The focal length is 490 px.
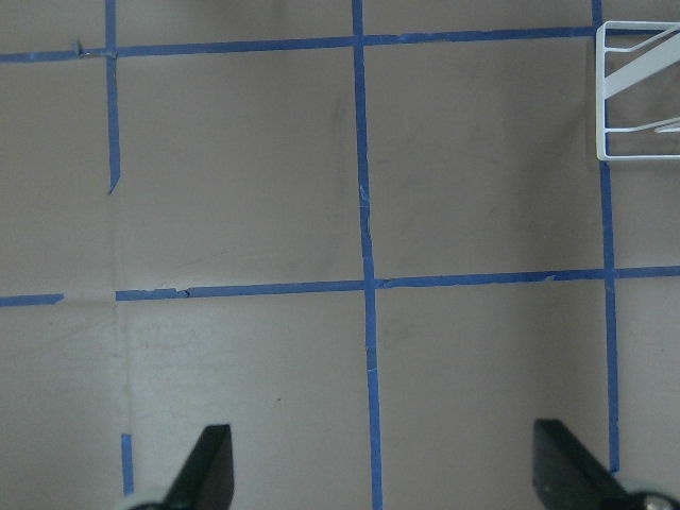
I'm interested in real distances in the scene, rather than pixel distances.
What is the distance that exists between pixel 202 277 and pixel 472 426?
11.99 inches

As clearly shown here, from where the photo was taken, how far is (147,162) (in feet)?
1.593

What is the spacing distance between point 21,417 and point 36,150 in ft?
0.870

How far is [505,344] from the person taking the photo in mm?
488

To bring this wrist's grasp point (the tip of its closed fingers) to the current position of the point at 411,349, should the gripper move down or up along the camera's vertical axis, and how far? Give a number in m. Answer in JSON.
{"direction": "down", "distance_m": 0.035}

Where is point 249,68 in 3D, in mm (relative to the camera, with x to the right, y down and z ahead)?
(-91, -183, 484)

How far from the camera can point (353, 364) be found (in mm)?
488

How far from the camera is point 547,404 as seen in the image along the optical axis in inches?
19.25

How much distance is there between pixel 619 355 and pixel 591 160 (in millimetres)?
194

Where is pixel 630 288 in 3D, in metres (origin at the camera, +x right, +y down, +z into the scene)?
(0.285, 0.033, 0.487)

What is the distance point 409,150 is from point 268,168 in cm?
14.0

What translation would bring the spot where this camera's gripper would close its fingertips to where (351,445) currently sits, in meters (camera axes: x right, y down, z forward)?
(-0.003, 0.131, 0.329)

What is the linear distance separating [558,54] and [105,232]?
0.478m

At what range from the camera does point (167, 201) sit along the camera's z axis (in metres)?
0.486

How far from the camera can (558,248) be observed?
0.487 metres

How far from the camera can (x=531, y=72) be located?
48.4 centimetres

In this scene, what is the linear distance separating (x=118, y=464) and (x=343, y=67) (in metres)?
0.452

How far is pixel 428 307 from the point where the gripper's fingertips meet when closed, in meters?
0.336

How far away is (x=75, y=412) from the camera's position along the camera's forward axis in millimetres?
489

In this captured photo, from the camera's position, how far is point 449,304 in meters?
0.488

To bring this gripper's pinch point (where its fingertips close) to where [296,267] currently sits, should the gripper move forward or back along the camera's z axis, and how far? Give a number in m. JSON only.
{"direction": "forward", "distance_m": 0.327}

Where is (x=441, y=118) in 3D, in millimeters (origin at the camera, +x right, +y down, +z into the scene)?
(97, -134, 485)
